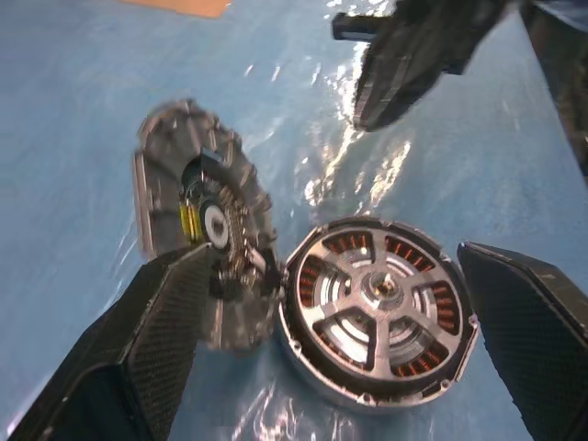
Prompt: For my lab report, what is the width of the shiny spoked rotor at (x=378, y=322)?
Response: ~8.7 cm.

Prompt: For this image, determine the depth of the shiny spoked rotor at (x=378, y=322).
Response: ~16.6 cm.

